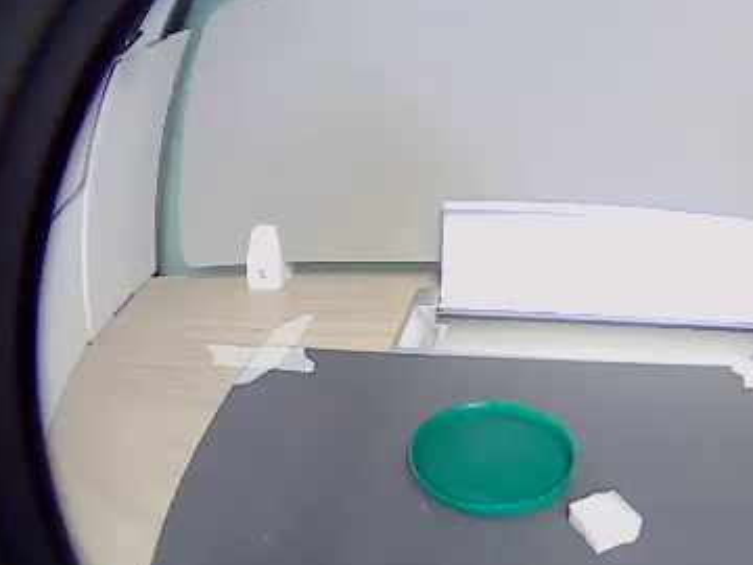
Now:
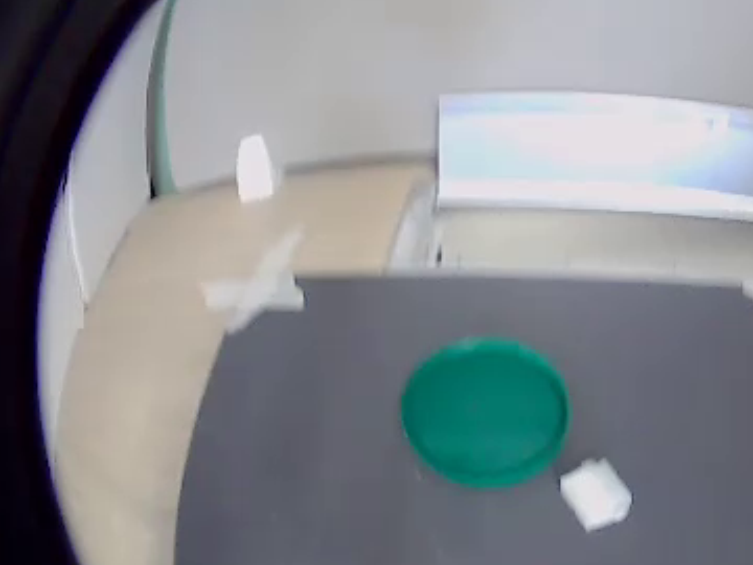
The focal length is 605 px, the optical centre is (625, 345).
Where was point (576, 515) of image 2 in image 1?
[586, 539]
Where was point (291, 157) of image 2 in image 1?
[299, 257]
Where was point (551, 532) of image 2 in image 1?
[560, 555]
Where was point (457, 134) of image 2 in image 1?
[459, 241]
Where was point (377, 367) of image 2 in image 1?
[385, 420]
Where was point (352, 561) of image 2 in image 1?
out of view
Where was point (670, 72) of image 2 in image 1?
[654, 181]
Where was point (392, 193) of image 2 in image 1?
[397, 297]
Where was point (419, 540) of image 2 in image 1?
[422, 560]
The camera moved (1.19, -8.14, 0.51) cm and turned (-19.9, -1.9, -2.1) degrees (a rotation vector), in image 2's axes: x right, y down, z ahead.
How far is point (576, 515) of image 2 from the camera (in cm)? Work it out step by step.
Same point in image 1: (586, 539)
Lens distortion: too large to triangulate
Depth by eye ≈ 25.9 cm
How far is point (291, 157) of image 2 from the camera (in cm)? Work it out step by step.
Same point in image 1: (299, 257)
Lens distortion: too large to triangulate
Depth by eye ≈ 39.7 cm
